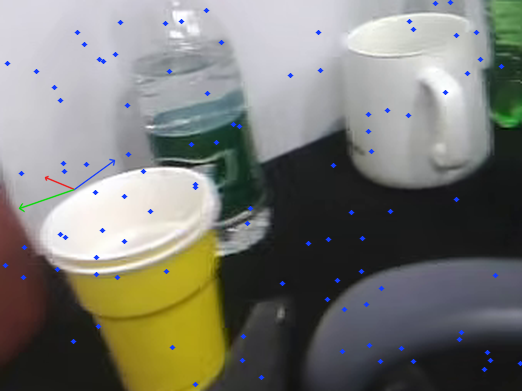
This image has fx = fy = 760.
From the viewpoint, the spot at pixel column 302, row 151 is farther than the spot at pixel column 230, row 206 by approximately 11.2 centimeters.
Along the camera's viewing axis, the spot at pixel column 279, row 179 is 49.2 centimeters out.
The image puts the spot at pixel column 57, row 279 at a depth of 43.2 centimeters.
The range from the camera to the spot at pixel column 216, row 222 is 41.0 centimeters.
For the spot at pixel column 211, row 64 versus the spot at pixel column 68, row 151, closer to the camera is the spot at pixel column 211, row 64.
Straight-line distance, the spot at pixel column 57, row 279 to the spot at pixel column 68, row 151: 7.5 centimeters.
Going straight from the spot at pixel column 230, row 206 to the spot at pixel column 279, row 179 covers 8.7 centimeters.
